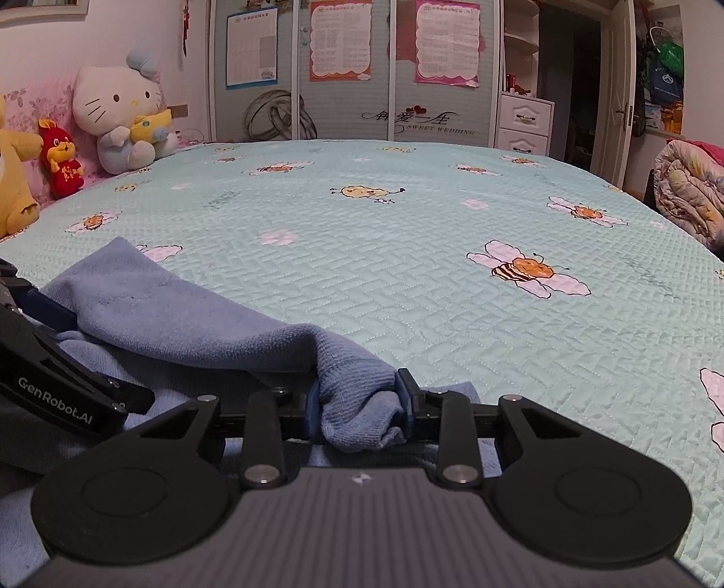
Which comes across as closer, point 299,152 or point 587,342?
point 587,342

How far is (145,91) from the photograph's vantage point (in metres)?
1.080

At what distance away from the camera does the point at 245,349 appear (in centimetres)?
13.8

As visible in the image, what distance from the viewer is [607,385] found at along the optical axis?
203 mm

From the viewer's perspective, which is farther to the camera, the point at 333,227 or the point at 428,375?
the point at 333,227

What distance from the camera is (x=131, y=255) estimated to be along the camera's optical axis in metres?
0.240

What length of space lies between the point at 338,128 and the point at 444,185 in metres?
1.809

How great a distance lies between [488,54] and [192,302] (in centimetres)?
239.1

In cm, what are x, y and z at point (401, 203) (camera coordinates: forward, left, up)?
(56.0, -6.5, 15.9)

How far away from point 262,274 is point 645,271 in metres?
0.526

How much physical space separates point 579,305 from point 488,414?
11.04 inches

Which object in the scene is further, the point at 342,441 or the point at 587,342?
the point at 587,342

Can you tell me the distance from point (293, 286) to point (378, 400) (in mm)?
225

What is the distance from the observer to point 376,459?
115mm

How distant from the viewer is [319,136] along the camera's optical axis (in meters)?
2.225

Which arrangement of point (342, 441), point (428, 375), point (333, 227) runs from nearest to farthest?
point (342, 441) → point (428, 375) → point (333, 227)

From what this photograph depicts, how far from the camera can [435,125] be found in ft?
6.700

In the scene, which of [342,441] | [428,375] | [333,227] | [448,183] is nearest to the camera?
[342,441]

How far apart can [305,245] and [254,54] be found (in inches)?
94.17

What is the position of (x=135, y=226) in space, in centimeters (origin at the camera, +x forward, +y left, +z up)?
(50.1, 41.0, 12.6)

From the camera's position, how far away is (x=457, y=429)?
2.95 inches

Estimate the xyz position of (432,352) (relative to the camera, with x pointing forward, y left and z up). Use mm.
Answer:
(245, -52, -41)

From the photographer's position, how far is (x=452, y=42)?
1.703 meters
